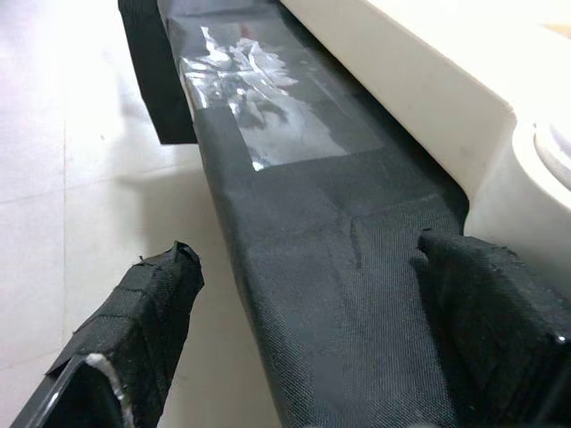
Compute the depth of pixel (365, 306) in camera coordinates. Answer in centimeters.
approximately 10.7 cm
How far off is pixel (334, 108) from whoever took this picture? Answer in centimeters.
approximately 21.4 cm
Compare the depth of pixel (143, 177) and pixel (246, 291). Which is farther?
pixel (143, 177)
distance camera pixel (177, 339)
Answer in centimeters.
approximately 8.6 cm
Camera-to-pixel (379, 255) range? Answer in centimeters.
approximately 12.0 cm
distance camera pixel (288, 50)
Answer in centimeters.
approximately 22.5 cm
